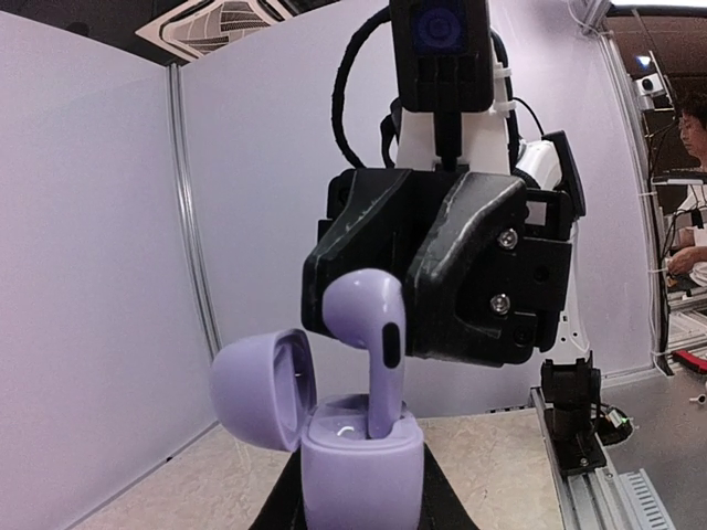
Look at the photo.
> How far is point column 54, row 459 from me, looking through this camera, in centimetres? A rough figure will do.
The range from the camera to point column 54, row 459 is 46 centimetres.
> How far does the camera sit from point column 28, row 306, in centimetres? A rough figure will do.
In this image, the depth of point column 28, row 306 is roughly 49 centimetres.
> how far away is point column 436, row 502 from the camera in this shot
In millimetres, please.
In this image, the depth of point column 436, row 502 is roughly 68 millimetres.
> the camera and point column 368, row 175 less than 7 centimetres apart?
No
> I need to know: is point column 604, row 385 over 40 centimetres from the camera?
Yes
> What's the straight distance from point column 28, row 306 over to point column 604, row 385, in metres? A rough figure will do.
Between point column 28, row 306 and point column 604, row 385, the distance is 1.06 metres.
